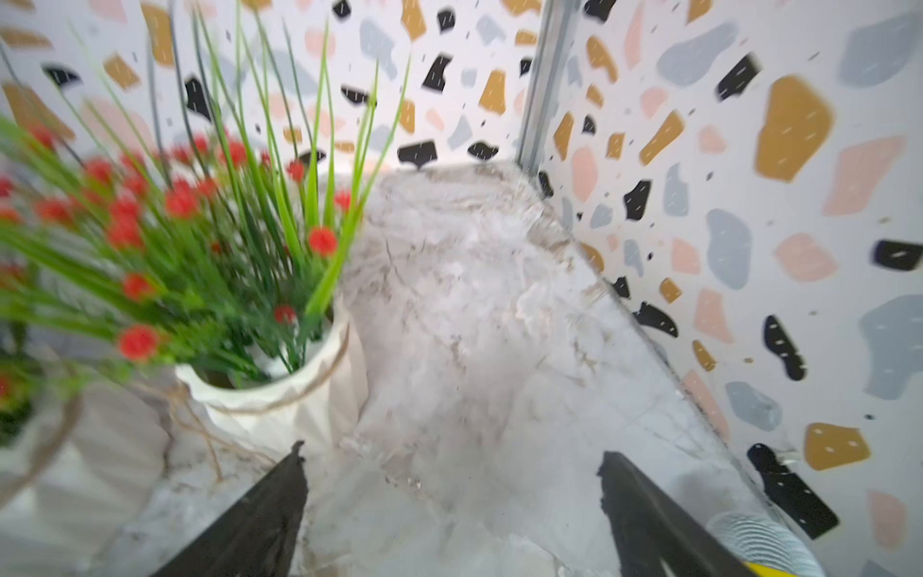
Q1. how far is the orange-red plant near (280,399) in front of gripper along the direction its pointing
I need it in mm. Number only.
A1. 57

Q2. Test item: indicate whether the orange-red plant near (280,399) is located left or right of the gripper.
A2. left

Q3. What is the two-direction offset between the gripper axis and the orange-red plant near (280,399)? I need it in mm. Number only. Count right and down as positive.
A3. -88, 31

